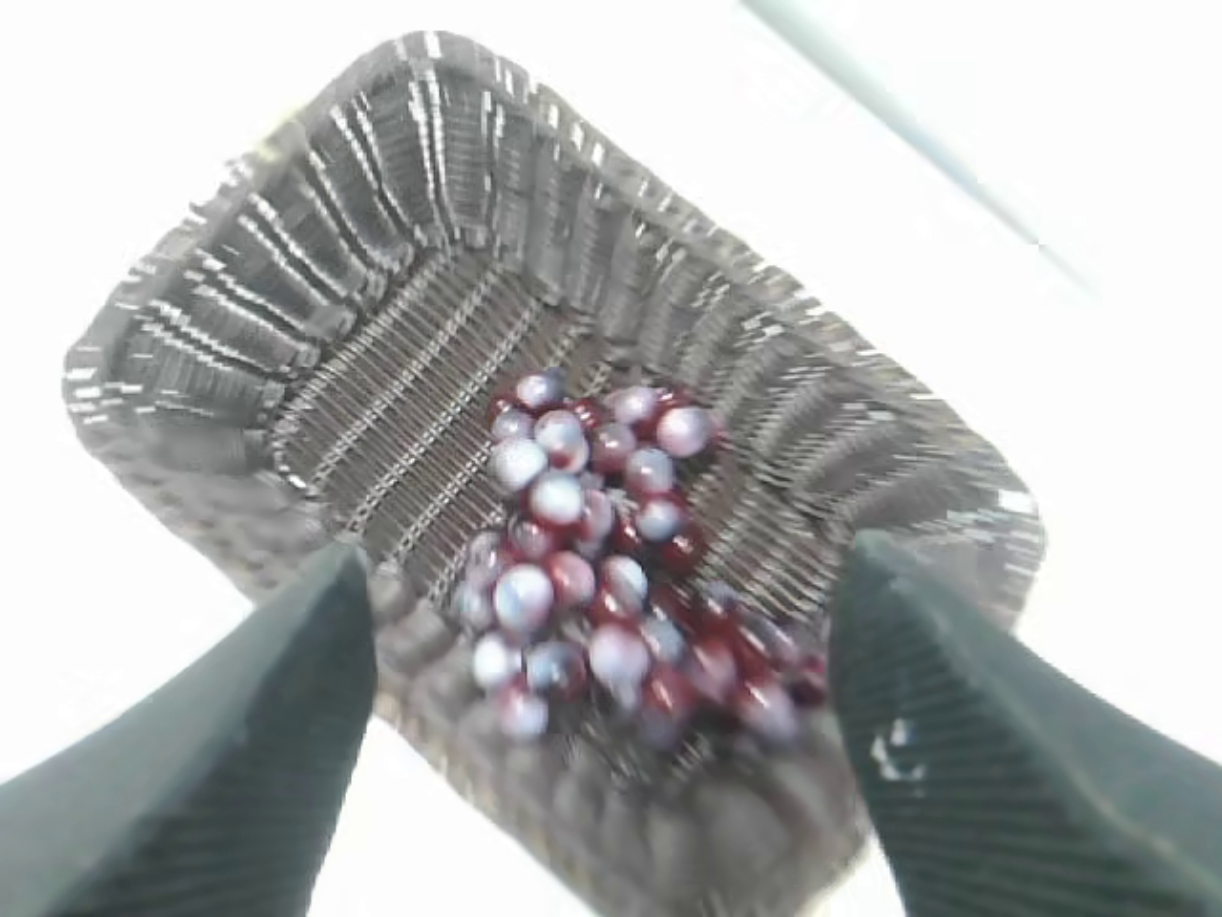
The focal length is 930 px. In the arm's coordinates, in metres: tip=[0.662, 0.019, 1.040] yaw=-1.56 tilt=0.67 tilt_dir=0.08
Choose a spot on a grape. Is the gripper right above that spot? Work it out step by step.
Grape: at (604, 553)
Where the gripper would land: (632, 643)
Offset right in the image ≈ -0.011 m
Offset up in the image ≈ 0.034 m
Image right, in the arm's axes = (cos(yaw), sin(yaw)) = (cos(-1.56), sin(-1.56)) = (0.011, -1.000)
Image up, in the arm's axes = (-sin(yaw), cos(yaw)) = (1.000, 0.011)
Move = offset right * image right + offset up * image up = -0.011 * (0.011, -1.000) + 0.034 * (1.000, 0.011) = (0.034, 0.011) m
New position = tip + move = (0.662, 0.019) + (0.034, 0.011) = (0.696, 0.030) m
Distance to move = sqrt(0.034^2 + 0.011^2) = 0.036 m
Lined up (within 0.02 m)? 0.036 >= 0.02, so no
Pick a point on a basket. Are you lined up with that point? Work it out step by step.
Basket: at (230, 306)
Where the gripper would land: (632, 643)
Offset right in the image ≈ -0.152 m
Offset up in the image ≈ 0.129 m
Image right, in the arm's axes = (cos(yaw), sin(yaw)) = (cos(-1.56), sin(-1.56)) = (0.011, -1.000)
Image up, in the arm's axes = (-sin(yaw), cos(yaw)) = (1.000, 0.011)
Move = offset right * image right + offset up * image up = -0.152 * (0.011, -1.000) + 0.129 * (1.000, 0.011) = (0.127, 0.153) m
New position = tip + move = (0.662, 0.019) + (0.127, 0.153) = (0.789, 0.172) m
Distance to move = sqrt(0.127^2 + 0.153^2) = 0.199 m
Lined up (within 0.02 m)? 0.199 >= 0.02, so no
